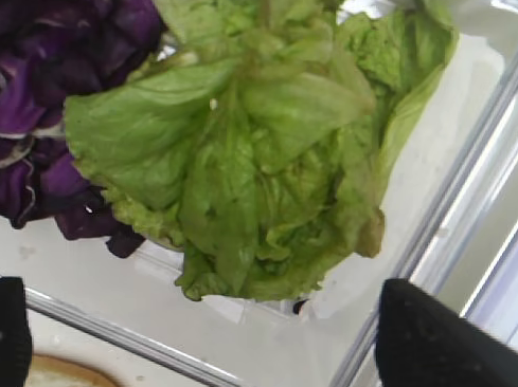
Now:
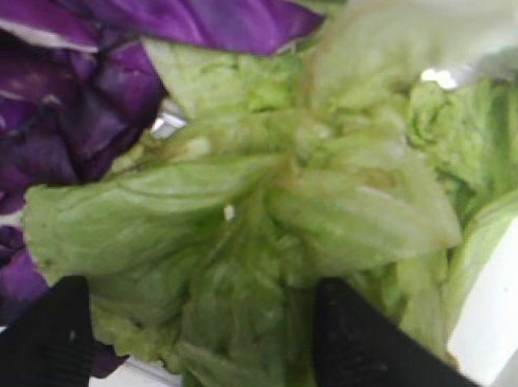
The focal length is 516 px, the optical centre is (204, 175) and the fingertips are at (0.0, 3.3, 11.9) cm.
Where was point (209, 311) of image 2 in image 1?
[201, 182]
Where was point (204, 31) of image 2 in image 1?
out of view
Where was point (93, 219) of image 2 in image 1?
[115, 112]
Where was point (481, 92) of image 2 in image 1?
[397, 19]
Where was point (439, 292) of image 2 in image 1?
[368, 161]
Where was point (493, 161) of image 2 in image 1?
[409, 71]
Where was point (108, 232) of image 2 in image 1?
[126, 122]
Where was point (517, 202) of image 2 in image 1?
[422, 93]
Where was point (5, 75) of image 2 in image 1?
[49, 11]
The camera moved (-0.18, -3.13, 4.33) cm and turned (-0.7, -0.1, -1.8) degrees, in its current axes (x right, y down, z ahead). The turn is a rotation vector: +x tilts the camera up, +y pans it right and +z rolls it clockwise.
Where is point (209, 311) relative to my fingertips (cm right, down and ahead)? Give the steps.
In image 1: (201, 182)
Lens distortion: small
Corrected for the turn = (201, 182) rotated by (0.7, 0.1, 1.8) degrees = (202, 176)
Parallax in y = 176 - 311 = -135 px
Pixels from centre = 176 - 175 = 1 px
Depth = (focal length × move down - pixels from centre × move ahead) / parallax = (516 × (-3.13) - 1 × 4.33) / (-135) = (-1615.08 - 4.33) / (-135) = -1619.41 / (-135) = 12.0 cm
Right of the camera = (x - centre x) × depth / focal length = (209 - 204) × 12.0 / 516 = 0.1 cm
Down from the camera = (y - centre y) × depth / focal length = (311 - 175) × 12.0 / 516 = 3.2 cm
Offset = (right, down, depth) - fingertips = (0.1, 3.2, 12.0) - (0.0, 3.3, 11.9) = (0.1, -0.1, 0.1) cm
If I closed now, would that point be between the fingertips? yes
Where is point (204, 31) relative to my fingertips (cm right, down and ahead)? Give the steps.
In image 1: out of view, so can't triangulate
Depth ≈ 11.8 cm
Right of the camera = (x - centre x) × depth / focal length = (204 - 204) × 11.8 / 516 = 0.0 cm
Down from the camera = (y - centre y) × depth / focal length = (31 - 175) × 11.8 / 516 = -3.3 cm
Offset = (right, down, depth) - fingertips = (0.0, -3.3, 11.8) - (0.0, 3.3, 11.9) = (0.0, -6.6, -0.1) cm
If I closed now, would that point be between the fingertips? no
